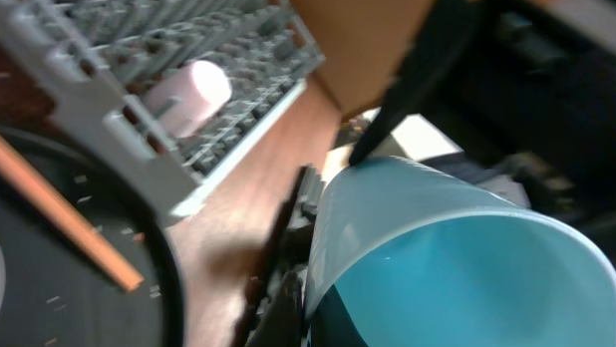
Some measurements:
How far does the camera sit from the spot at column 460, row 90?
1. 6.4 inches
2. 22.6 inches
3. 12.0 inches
1
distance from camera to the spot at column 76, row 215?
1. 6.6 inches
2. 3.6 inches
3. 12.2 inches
3
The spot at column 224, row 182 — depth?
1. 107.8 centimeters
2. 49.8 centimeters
2
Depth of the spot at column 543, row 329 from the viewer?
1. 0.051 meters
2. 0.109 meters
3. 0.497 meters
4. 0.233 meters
2
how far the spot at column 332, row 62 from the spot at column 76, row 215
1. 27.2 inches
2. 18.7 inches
1
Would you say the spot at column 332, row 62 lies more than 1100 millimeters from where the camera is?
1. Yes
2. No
2
